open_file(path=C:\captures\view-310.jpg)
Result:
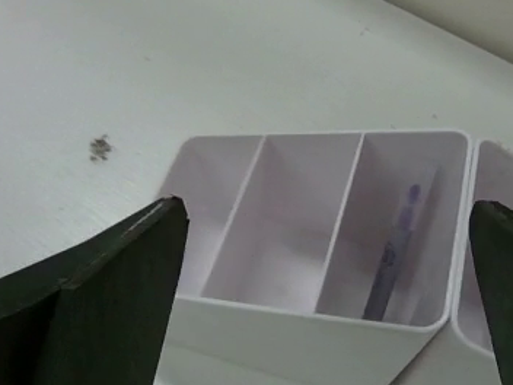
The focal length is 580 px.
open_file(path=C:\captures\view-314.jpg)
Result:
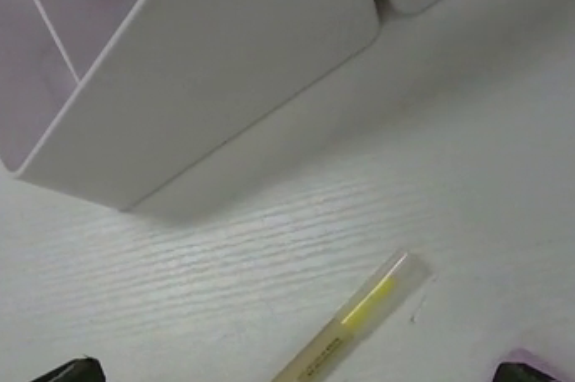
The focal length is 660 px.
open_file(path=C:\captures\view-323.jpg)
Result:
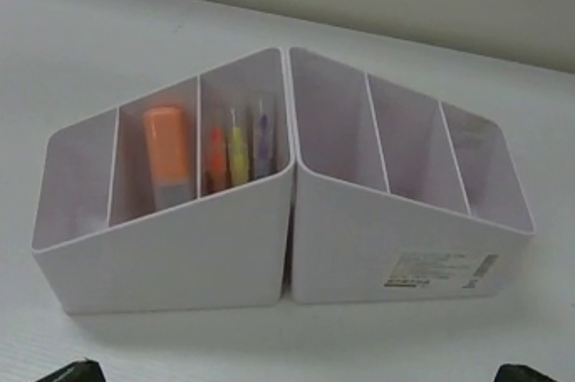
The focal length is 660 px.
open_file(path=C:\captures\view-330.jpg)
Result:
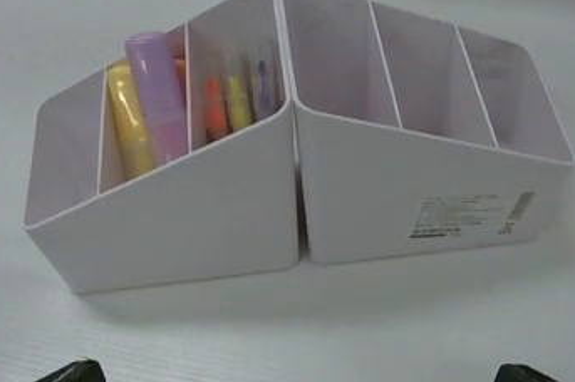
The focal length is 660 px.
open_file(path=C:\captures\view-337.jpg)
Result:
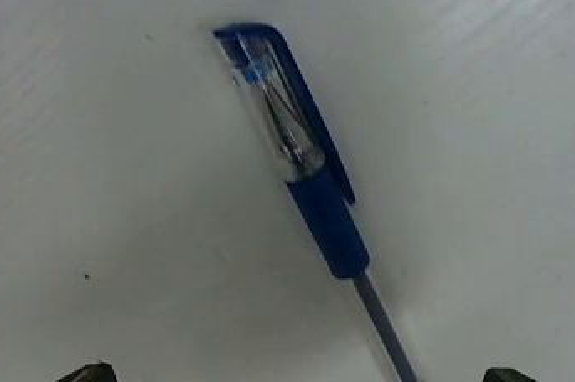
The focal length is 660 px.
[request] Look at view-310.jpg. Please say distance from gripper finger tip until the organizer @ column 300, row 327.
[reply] About 10.1 centimetres.
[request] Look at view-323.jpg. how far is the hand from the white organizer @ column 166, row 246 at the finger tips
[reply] Distance is 22.9 centimetres.
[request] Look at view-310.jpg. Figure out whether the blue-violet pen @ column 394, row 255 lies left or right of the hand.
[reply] Pretty sure it's right.
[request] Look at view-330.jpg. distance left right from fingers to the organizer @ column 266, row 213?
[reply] That's 1.5 centimetres to the left.
